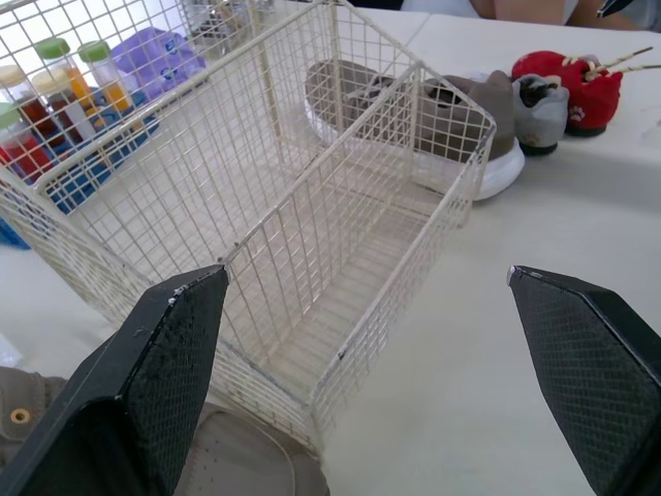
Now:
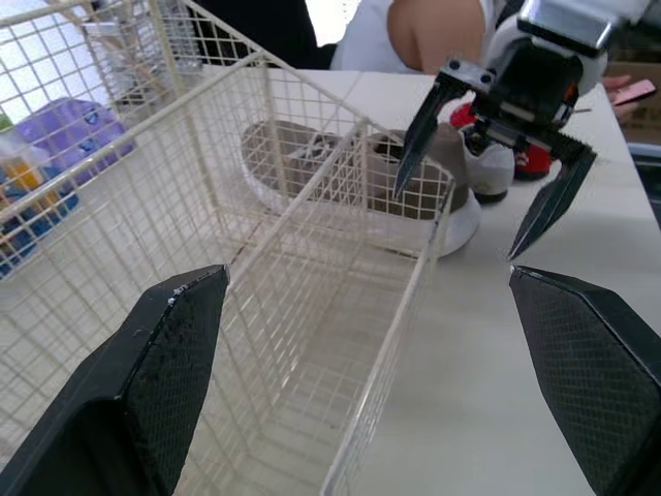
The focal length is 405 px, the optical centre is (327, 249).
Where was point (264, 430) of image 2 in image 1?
[305, 325]
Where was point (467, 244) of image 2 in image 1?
[506, 191]
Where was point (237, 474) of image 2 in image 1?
[280, 354]
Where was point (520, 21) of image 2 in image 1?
out of view
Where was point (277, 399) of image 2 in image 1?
[317, 303]
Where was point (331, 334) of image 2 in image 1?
[368, 257]
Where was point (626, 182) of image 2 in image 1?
out of view
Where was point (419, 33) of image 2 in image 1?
out of view
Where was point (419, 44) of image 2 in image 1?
out of view
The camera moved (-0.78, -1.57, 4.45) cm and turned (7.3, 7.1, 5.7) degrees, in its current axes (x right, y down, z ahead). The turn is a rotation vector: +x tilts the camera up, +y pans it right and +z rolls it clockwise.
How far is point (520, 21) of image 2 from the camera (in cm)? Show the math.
Match in image 1: out of view, so can't triangulate
Depth ≈ 17.6 cm
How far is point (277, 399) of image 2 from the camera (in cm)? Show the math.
Match in image 1: (317, 303)
Lens distortion: small
Without the rotation = (317, 303) rotated by (-7.3, -7.1, -5.7) degrees = (274, 361)
Parallax in y = 361 - 399 = -38 px
Pixels from centre = 361 - 249 = 112 px
Depth = (focal length × move down - pixels from centre × move ahead) / parallax = (405 × (-1.57) - 112 × 4.45) / (-38) = (-635.85 - 498.4) / (-38) = -1134.25 / (-38) = 29.8 cm
